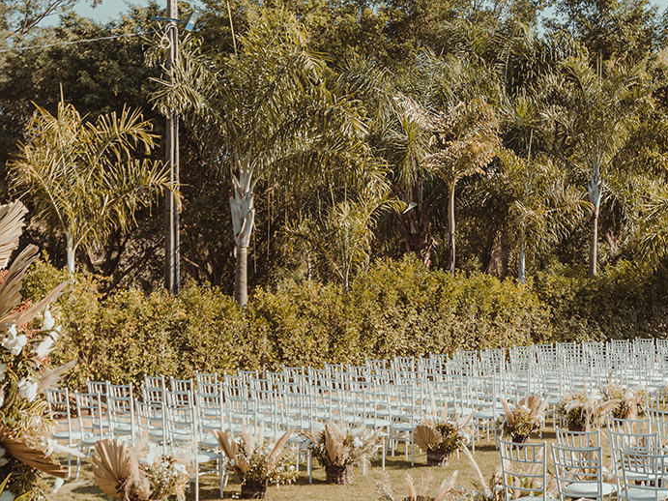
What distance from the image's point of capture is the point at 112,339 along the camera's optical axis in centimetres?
1421

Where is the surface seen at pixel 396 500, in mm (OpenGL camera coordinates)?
(480, -1886, -6924)

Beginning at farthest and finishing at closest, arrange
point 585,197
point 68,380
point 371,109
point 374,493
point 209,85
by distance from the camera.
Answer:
point 585,197 → point 371,109 → point 209,85 → point 68,380 → point 374,493

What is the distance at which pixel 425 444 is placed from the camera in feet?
35.6

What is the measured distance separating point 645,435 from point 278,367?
948cm

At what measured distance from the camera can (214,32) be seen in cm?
2584

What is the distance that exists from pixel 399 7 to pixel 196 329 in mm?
17157

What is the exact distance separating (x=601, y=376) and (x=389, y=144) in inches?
376

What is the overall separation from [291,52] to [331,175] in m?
2.93

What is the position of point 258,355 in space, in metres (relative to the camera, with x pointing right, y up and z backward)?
(-1.25, -1.78, -15.86)

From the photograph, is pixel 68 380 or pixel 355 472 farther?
pixel 68 380

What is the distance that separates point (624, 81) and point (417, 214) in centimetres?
679

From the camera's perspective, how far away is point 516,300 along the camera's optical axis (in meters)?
21.8

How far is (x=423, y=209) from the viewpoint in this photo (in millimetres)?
26114

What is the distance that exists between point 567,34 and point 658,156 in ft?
17.7

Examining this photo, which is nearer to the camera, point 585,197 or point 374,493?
point 374,493

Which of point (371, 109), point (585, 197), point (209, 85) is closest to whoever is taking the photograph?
point (209, 85)

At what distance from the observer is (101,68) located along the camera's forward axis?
2400 centimetres

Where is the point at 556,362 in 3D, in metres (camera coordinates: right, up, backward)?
(4.41, -2.21, -17.88)

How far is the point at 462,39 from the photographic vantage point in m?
27.9

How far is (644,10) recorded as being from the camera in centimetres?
2988

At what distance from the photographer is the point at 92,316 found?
45.8 feet

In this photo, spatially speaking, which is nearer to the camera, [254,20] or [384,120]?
[254,20]
